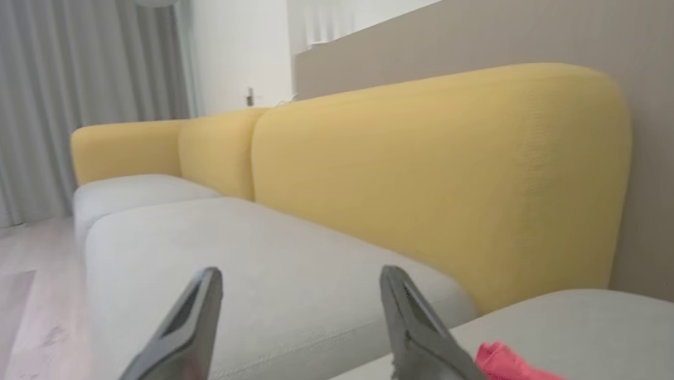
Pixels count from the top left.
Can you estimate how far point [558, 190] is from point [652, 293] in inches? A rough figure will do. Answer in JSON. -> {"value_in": 13}
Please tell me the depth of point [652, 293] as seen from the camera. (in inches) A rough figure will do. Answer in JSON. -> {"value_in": 30}
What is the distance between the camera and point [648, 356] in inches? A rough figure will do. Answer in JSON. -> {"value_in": 15}
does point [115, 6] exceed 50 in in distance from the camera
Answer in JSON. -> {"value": true}
